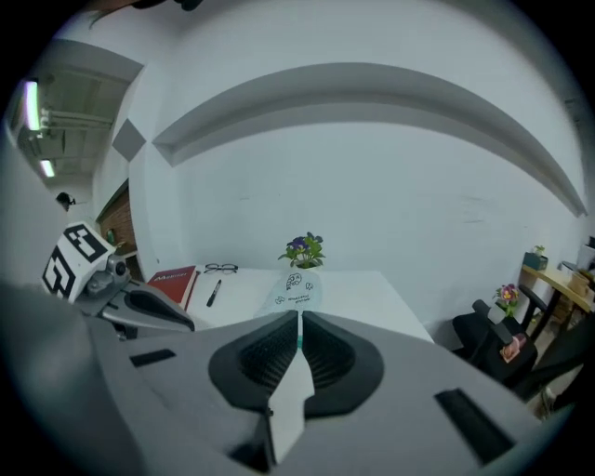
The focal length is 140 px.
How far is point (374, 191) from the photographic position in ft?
1.569

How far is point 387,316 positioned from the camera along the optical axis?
0.870 feet

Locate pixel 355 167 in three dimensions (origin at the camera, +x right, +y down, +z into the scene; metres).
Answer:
(0.212, -0.275, 0.474)

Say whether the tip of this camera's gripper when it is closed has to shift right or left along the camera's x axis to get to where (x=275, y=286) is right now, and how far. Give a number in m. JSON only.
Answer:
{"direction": "left", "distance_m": 0.052}

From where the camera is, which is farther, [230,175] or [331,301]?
[230,175]

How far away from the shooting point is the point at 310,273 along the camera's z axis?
344 millimetres

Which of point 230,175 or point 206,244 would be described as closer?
point 230,175

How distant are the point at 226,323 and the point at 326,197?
0.511 meters

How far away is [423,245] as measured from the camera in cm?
47.1

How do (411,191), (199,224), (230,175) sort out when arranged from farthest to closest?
(199,224) > (230,175) > (411,191)

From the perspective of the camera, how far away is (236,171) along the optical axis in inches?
22.97

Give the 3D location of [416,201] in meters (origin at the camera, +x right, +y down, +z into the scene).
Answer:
(0.458, -0.155, 0.444)

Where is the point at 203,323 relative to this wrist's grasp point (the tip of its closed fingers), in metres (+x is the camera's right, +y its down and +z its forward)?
(-0.208, 0.133, 0.146)

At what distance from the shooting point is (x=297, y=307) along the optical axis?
0.888 feet

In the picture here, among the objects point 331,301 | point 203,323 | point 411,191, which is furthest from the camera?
point 411,191

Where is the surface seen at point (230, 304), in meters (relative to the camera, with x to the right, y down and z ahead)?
(-0.180, 0.165, 0.327)

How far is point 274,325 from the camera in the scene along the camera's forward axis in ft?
0.267

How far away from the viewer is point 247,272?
50.5 cm

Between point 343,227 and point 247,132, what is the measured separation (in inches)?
23.70

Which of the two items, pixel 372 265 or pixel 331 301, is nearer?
pixel 331 301

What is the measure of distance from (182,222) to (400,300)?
1.130m

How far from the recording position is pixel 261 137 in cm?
52.2

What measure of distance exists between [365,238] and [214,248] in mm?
763

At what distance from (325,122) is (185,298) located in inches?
30.21

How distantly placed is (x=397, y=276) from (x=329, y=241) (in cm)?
33.7

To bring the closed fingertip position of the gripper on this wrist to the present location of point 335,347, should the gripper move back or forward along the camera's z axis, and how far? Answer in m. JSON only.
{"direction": "back", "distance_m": 0.039}

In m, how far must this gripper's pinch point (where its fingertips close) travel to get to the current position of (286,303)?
0.202
